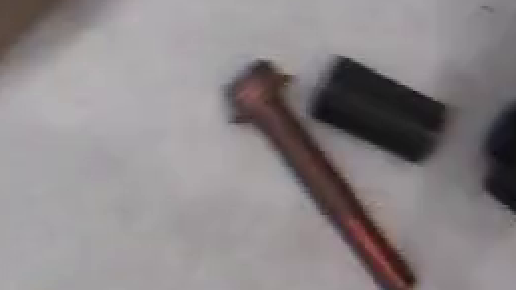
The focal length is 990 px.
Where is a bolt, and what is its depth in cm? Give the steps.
Location: (325, 192)
Endpoints: (238, 75), (416, 276)
Span in pixels = sqrt((416 - 238)**2 + (276 - 75)**2) = 268 px
Real span ~ 7.3 cm
Depth = focal length * real span / span in pixels = 990 * 7.3 / 268 = 27.0 cm
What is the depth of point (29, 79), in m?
0.26
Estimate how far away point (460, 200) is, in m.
0.28
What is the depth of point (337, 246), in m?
0.27
